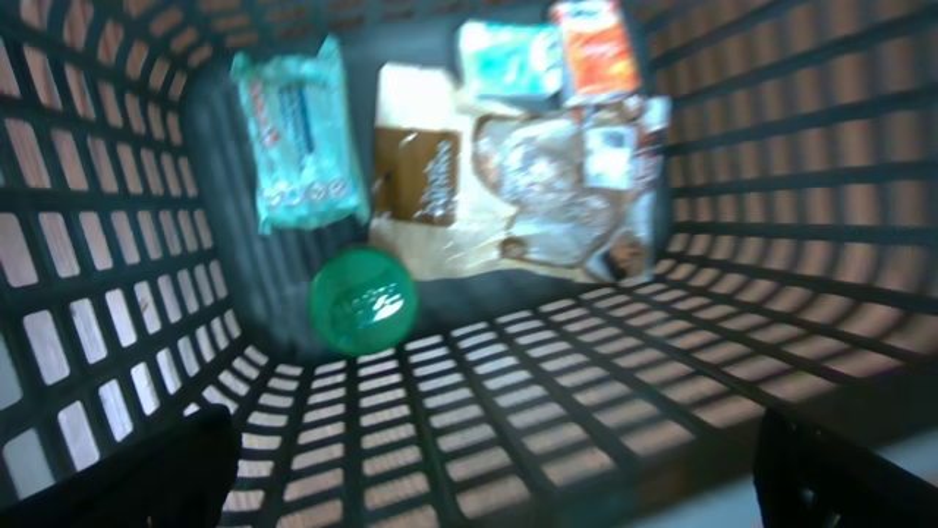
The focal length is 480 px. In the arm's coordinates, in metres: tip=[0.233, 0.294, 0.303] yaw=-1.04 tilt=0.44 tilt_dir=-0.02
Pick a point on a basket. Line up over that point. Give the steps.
Basket: pixel (564, 404)
Going straight down, the gripper lands at: (388, 292)
Offset right in the image ≈ 0.082 m
Offset up in the image ≈ -0.047 m
Image right, in the arm's axes = (cos(yaw), sin(yaw)) = (cos(-1.04), sin(-1.04)) = (0.506, -0.862)
Image up, in the arm's axes = (-sin(yaw), cos(yaw)) = (0.862, 0.506)
Move = offset right × image right + offset up × image up = 0.082 × (0.506, -0.862) + (-0.047) × (0.862, 0.506) = (0.001, -0.094) m
Goal = tip + move = (0.233, 0.294) + (0.001, -0.094) = (0.234, 0.200) m
Length of the move = √(0.001² + (-0.094)²) = 0.094 m
Lined up before moving (within 0.02 m)? 0.094 ≥ 0.02, so no
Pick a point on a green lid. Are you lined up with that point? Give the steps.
Green lid: pixel (362, 291)
Going straight down, the gripper lands at: (388, 292)
Offset right in the image ≈ -0.015 m
Offset up in the image ≈ 0.002 m
Image right, in the arm's axes = (cos(yaw), sin(yaw)) = (cos(-1.04), sin(-1.04)) = (0.506, -0.862)
Image up, in the arm's axes = (-sin(yaw), cos(yaw)) = (0.862, 0.506)
Move = offset right × image right + offset up × image up = -0.015 × (0.506, -0.862) + 0.002 × (0.862, 0.506) = (-0.006, 0.014) m
Goal = tip + move = (0.233, 0.294) + (-0.006, 0.014) = (0.227, 0.308) m
Length of the move = √((-0.006)² + 0.014²) = 0.015 m
Lined up (within 0.02 m)? 0.015 < 0.02, so yes
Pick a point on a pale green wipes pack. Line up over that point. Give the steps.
Pale green wipes pack: pixel (290, 88)
Going straight down, the gripper lands at: (388, 292)
Offset right in the image ≈ -0.061 m
Offset up in the image ≈ 0.133 m
Image right, in the arm's axes = (cos(yaw), sin(yaw)) = (cos(-1.04), sin(-1.04)) = (0.506, -0.862)
Image up, in the arm's axes = (-sin(yaw), cos(yaw)) = (0.862, 0.506)
Move = offset right × image right + offset up × image up = -0.061 × (0.506, -0.862) + 0.133 × (0.862, 0.506) = (0.084, 0.120) m
Goal = tip + move = (0.233, 0.294) + (0.084, 0.120) = (0.317, 0.414) m
Length of the move = √(0.084² + 0.120²) = 0.146 m
Lined up before moving (within 0.02 m)? 0.146 ≥ 0.02, so no
